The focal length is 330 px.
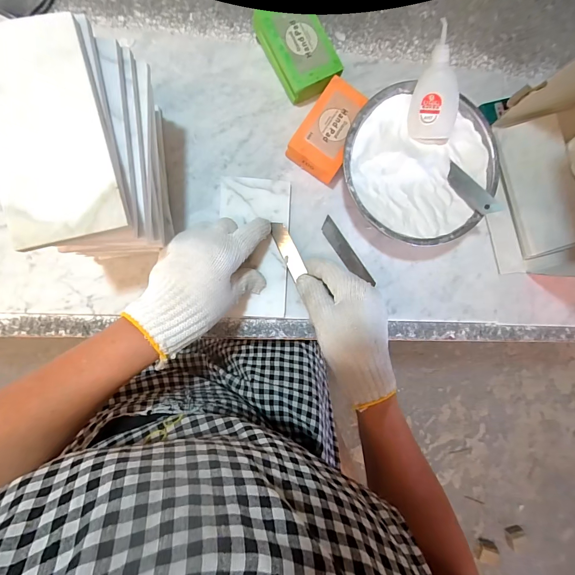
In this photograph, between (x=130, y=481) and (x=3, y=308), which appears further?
(x=3, y=308)

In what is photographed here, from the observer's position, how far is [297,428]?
39.7 centimetres

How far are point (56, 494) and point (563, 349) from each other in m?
1.649

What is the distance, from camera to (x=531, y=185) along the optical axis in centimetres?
38.8

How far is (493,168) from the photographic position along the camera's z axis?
13.84 inches

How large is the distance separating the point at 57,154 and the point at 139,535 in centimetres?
23.4

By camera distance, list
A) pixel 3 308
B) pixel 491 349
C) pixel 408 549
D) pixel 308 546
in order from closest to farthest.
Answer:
pixel 308 546 < pixel 408 549 < pixel 3 308 < pixel 491 349

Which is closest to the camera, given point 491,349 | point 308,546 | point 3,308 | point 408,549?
point 308,546

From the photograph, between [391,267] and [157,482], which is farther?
[391,267]

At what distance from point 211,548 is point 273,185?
31.4 centimetres

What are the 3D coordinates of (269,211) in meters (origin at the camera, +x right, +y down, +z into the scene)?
(-0.019, -0.083, 0.364)

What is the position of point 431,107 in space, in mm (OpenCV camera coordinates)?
(145, -181, 330)

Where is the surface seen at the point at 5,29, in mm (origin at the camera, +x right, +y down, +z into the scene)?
(-190, -174, 223)

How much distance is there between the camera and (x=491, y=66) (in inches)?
16.23

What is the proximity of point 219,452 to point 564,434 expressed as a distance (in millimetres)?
1652

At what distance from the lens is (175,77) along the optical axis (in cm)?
36.5

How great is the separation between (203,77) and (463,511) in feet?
5.241

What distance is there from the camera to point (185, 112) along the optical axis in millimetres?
366

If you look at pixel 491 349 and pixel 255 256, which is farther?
pixel 491 349

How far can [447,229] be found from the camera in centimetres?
34.7

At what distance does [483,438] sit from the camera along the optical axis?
50.00 inches

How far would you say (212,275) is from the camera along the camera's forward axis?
28.2 centimetres

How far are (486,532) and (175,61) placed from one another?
175.1 cm
